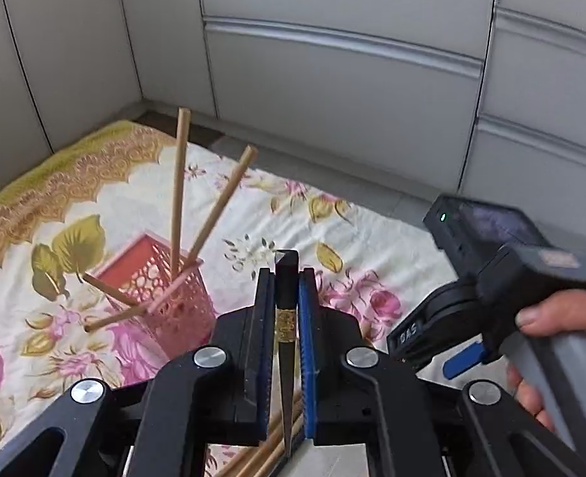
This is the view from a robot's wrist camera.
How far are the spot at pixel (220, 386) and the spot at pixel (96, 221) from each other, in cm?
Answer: 50.6 centimeters
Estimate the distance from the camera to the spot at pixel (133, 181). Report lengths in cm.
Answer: 57.4 centimeters
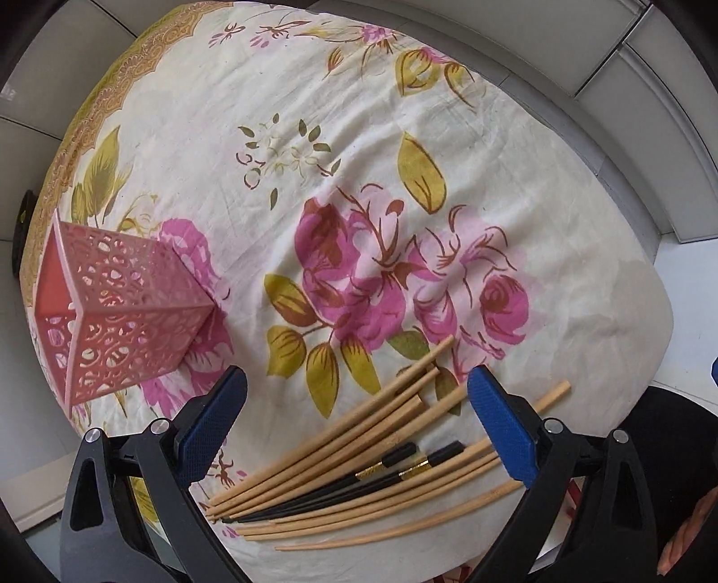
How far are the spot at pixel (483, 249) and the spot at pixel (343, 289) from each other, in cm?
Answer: 7.9 centimeters
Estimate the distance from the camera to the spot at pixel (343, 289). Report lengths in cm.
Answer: 14.9 centimeters
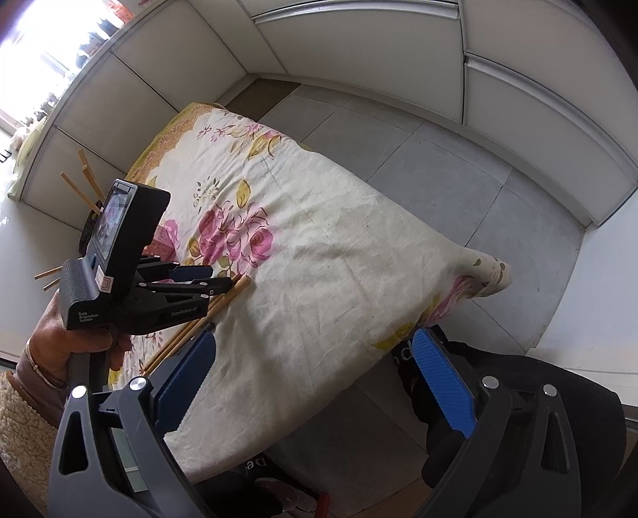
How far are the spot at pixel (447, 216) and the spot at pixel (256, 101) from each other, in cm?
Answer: 99.9 centimeters
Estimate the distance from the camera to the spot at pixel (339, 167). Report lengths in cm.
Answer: 26.2 centimeters
